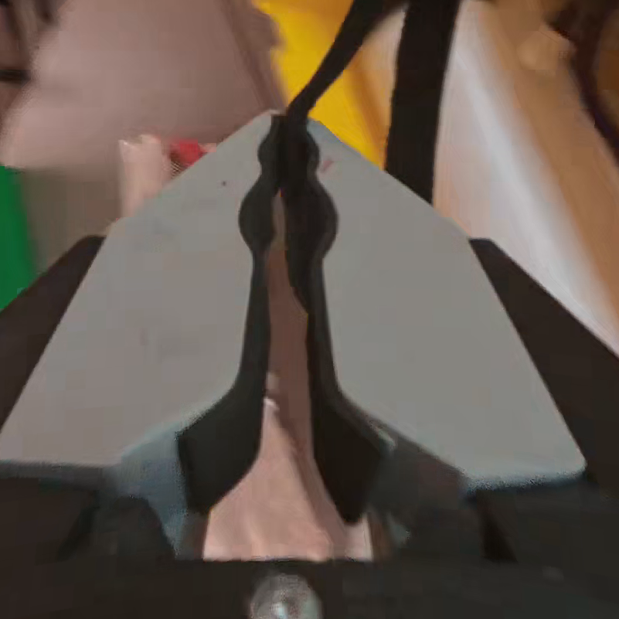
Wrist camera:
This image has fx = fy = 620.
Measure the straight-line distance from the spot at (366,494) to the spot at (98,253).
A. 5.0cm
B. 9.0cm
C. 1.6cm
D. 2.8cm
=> A
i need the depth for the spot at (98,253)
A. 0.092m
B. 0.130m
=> A
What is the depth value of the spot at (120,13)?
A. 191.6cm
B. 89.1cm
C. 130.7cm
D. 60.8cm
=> D
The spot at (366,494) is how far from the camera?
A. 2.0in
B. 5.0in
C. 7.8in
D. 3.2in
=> D
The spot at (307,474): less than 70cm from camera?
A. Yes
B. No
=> A
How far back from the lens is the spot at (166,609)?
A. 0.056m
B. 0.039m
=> A
